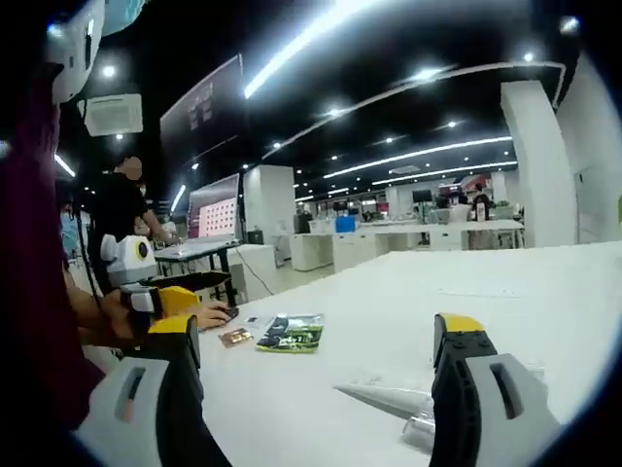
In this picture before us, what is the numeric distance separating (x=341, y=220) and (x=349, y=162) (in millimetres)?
2558

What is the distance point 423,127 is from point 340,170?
2524 millimetres

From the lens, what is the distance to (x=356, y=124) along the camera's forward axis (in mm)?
3599

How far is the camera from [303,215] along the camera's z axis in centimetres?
408.8

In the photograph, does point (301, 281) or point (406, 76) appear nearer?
point (406, 76)

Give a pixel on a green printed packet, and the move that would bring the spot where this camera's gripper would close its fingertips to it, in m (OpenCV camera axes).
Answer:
[290, 333], offset (-0.062, 0.158, 0.253)

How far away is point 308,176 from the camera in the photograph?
225.42 inches

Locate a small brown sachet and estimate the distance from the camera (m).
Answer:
[233,338], 0.360 m

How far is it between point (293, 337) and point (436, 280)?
1.587ft

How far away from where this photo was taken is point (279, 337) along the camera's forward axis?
36.6 centimetres

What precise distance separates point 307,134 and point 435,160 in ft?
11.789

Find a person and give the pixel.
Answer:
[121,209]

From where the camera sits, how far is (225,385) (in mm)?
214

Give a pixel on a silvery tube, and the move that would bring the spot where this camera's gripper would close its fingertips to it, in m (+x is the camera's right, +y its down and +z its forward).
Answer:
(387, 397), offset (0.079, 0.156, 0.053)

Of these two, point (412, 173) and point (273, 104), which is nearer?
point (273, 104)

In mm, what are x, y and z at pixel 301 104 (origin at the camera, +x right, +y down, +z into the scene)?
(-210, -1974, 2844)

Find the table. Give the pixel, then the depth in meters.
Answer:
(466, 292), 0.421 meters

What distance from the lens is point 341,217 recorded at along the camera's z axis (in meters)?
3.386

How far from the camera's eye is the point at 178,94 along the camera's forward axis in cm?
178.3

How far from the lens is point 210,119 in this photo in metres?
0.623

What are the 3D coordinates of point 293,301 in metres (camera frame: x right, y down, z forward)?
(-0.064, 0.212, 0.574)

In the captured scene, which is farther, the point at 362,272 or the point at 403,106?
the point at 403,106
